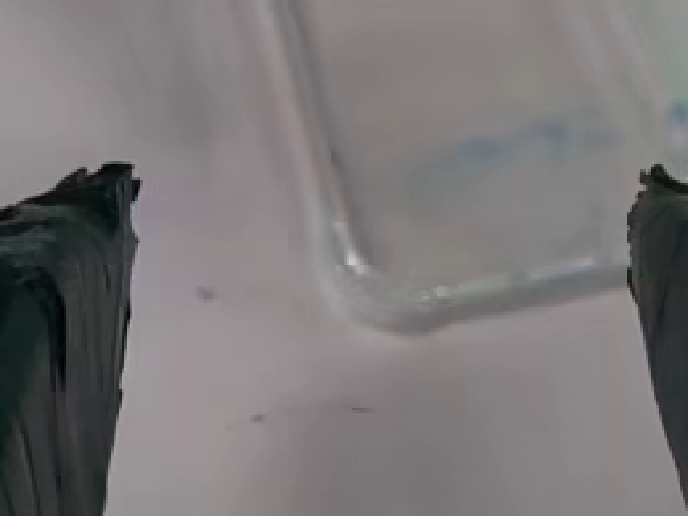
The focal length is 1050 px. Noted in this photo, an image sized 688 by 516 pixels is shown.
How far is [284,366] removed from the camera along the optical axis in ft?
0.425

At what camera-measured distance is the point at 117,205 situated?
0.096 metres

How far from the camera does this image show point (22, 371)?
6.7 cm

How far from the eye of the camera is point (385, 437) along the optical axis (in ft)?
0.403

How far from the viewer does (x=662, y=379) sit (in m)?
0.095

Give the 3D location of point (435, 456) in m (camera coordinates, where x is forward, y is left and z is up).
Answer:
(0.120, -0.010, -0.022)

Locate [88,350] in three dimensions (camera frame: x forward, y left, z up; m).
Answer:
(0.083, 0.020, -0.007)

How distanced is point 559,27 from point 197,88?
0.056m

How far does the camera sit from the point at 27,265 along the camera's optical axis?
74 millimetres

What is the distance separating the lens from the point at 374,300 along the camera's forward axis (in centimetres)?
13.7

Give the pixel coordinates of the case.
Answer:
[461,19]

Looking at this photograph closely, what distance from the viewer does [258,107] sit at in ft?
0.499
